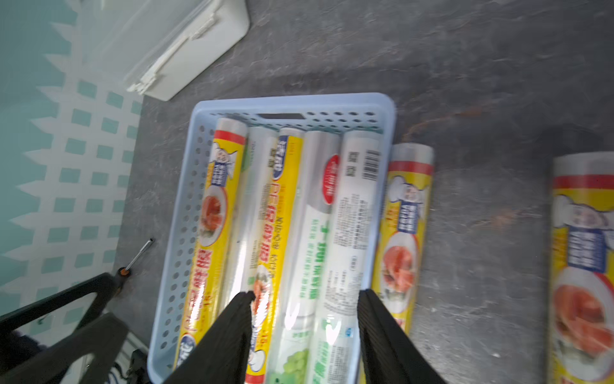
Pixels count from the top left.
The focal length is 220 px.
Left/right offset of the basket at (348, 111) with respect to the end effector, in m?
0.042m right
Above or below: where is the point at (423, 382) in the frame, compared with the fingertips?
below
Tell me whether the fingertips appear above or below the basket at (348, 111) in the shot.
below
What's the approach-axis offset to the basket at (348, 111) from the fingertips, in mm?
150mm
